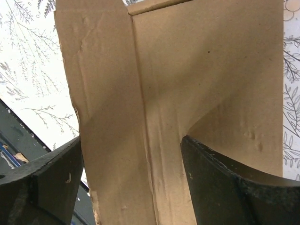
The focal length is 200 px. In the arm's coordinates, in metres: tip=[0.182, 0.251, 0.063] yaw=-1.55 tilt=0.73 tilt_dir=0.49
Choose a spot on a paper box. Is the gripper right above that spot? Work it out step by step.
Paper box: pixel (197, 69)
Where the gripper would land: (133, 139)
Error right in the picture ≈ 0.041 m
Error up in the picture ≈ 0.050 m
Picture right, in the arm's axes = (cos(yaw), sin(yaw)) = (cos(-1.55), sin(-1.55)) = (0.021, -1.000)
Picture up, in the arm's axes = (-sin(yaw), cos(yaw)) = (1.000, 0.021)
Move = error right × picture right + error up × picture up = 0.041 × (0.021, -1.000) + 0.050 × (1.000, 0.021) = (0.051, -0.040) m
Target = tip + move = (0.182, 0.251) + (0.051, -0.040) = (0.233, 0.211) m
Length of the move = √(0.051² + (-0.040)²) = 0.065 m
Lined up (within 0.02 m)? 0.065 ≥ 0.02, so no
